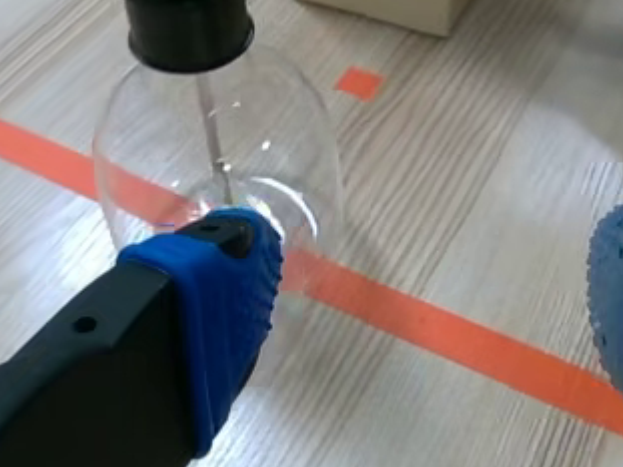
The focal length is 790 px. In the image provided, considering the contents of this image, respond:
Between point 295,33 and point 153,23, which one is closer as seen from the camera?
point 153,23

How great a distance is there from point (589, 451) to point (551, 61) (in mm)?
213

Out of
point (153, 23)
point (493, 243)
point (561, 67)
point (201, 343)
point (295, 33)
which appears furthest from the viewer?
point (295, 33)

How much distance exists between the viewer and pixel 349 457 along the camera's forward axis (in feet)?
0.942

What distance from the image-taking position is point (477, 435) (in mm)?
287

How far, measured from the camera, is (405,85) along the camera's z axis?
1.322 ft

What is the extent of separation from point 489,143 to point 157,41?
18.9 cm

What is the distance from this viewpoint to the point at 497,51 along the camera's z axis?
0.413 m

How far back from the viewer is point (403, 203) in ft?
1.168

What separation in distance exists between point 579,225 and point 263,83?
0.160 meters

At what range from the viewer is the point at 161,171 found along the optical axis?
0.270 meters

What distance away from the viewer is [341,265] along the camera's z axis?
1.107 ft

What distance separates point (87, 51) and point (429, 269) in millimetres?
229

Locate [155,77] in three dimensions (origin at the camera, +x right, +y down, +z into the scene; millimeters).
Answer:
(-50, -50, 255)

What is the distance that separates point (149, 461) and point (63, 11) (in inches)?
15.79

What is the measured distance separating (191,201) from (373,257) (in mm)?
95

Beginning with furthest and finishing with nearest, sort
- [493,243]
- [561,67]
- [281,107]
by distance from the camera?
[561,67] > [493,243] > [281,107]

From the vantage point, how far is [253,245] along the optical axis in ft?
0.424

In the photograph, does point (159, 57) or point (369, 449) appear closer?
point (159, 57)

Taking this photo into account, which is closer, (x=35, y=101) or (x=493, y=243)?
(x=493, y=243)

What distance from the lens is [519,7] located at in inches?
17.07

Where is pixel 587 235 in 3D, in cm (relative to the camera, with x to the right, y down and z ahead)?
(12.1, 0.1, 33.7)

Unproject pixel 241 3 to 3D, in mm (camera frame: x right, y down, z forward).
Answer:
(-21, -71, 243)
